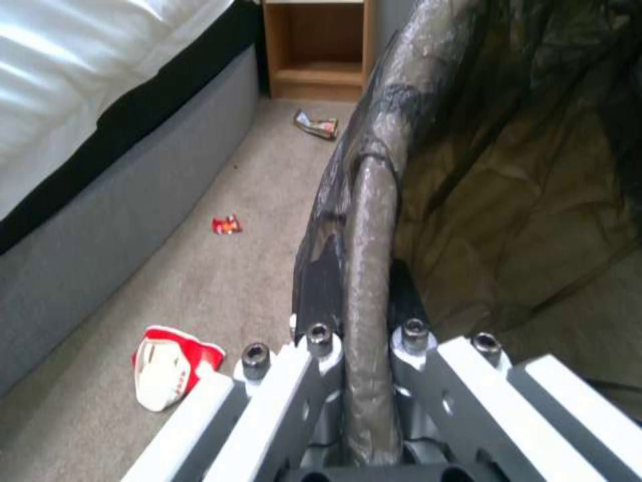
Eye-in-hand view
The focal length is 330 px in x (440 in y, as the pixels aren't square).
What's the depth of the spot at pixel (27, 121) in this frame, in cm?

That's 44.7 cm.

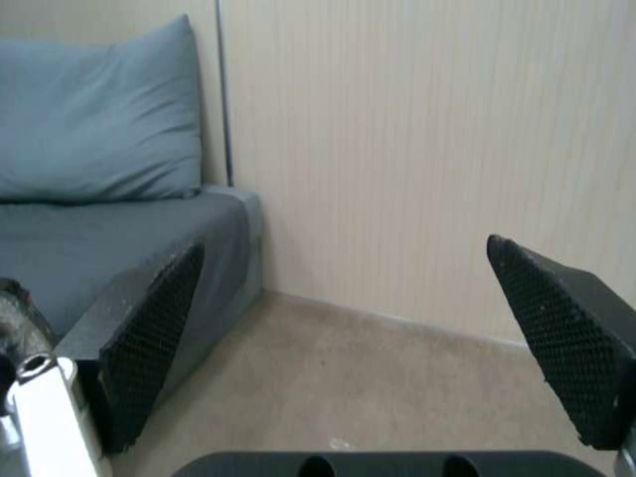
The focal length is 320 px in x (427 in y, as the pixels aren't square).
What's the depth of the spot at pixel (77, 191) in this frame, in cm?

That's 89.0 cm.

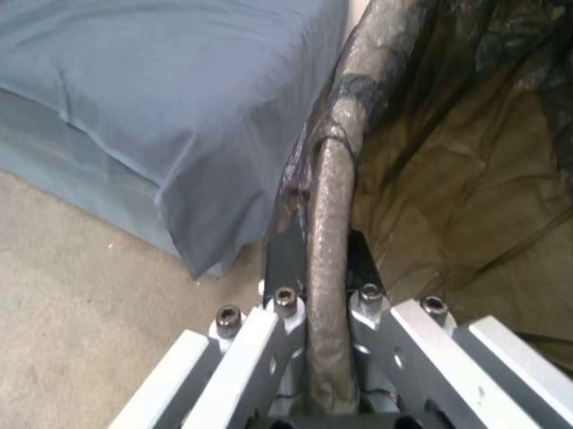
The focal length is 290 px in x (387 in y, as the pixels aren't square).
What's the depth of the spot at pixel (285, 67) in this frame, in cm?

That's 51.3 cm.

